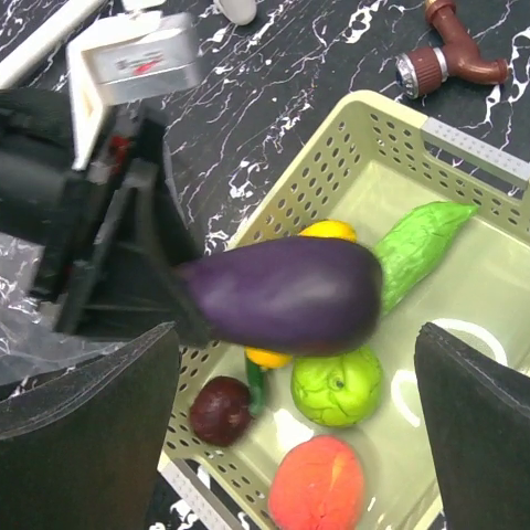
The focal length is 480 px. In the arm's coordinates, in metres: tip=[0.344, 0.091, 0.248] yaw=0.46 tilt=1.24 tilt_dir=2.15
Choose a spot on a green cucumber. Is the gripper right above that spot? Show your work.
Green cucumber: at (419, 242)
Where the gripper would land: (384, 390)
Gap right in the image ≈ 0.032 m
Gap up in the image ≈ 0.101 m
Image right, in the arm's axes = (cos(yaw), sin(yaw)) = (cos(0.46), sin(0.46)) = (0.896, 0.444)
Image up, in the arm's axes = (-sin(yaw), cos(yaw)) = (-0.444, 0.896)
Move = gap right × image right + gap up × image up = 0.032 × (0.896, 0.444) + 0.101 × (-0.444, 0.896) = (-0.016, 0.105) m
Target = tip + move = (0.344, 0.091) + (-0.016, 0.105) = (0.328, 0.196) m
Length of the move = √((-0.016)² + 0.105²) = 0.106 m
Lined up (within 0.02 m)? 0.106 ≥ 0.02, so no
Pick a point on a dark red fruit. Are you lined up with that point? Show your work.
Dark red fruit: at (220, 410)
Where the gripper would land: (384, 390)
Gap right in the image ≈ -0.122 m
Gap up in the image ≈ -0.009 m
Image right, in the arm's axes = (cos(yaw), sin(yaw)) = (cos(0.46), sin(0.46)) = (0.896, 0.444)
Image up, in the arm's axes = (-sin(yaw), cos(yaw)) = (-0.444, 0.896)
Move = gap right × image right + gap up × image up = -0.122 × (0.896, 0.444) + (-0.009) × (-0.444, 0.896) = (-0.105, -0.062) m
Target = tip + move = (0.344, 0.091) + (-0.105, -0.062) = (0.239, 0.029) m
Length of the move = √((-0.105)² + (-0.062)²) = 0.122 m
Lined up (within 0.02 m)? 0.122 ≥ 0.02, so no
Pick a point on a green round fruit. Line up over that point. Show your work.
Green round fruit: at (335, 388)
Where the gripper would land: (384, 390)
Gap right in the image ≈ -0.029 m
Gap up in the image ≈ 0.001 m
Image right, in the arm's axes = (cos(yaw), sin(yaw)) = (cos(0.46), sin(0.46)) = (0.896, 0.444)
Image up, in the arm's axes = (-sin(yaw), cos(yaw)) = (-0.444, 0.896)
Move = gap right × image right + gap up × image up = -0.029 × (0.896, 0.444) + 0.001 × (-0.444, 0.896) = (-0.026, -0.012) m
Target = tip + move = (0.344, 0.091) + (-0.026, -0.012) = (0.318, 0.079) m
Length of the move = √((-0.026)² + (-0.012)²) = 0.029 m
Already lined up (within 0.02 m)? 0.029 ≥ 0.02, so no
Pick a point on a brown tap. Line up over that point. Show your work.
Brown tap: at (452, 66)
Where the gripper would land: (384, 390)
Gap right in the image ≈ 0.073 m
Gap up in the image ≈ 0.263 m
Image right, in the arm's axes = (cos(yaw), sin(yaw)) = (cos(0.46), sin(0.46)) = (0.896, 0.444)
Image up, in the arm's axes = (-sin(yaw), cos(yaw)) = (-0.444, 0.896)
Move = gap right × image right + gap up × image up = 0.073 × (0.896, 0.444) + 0.263 × (-0.444, 0.896) = (-0.051, 0.268) m
Target = tip + move = (0.344, 0.091) + (-0.051, 0.268) = (0.293, 0.359) m
Length of the move = √((-0.051)² + 0.268²) = 0.273 m
Already lined up (within 0.02 m)? 0.273 ≥ 0.02, so no
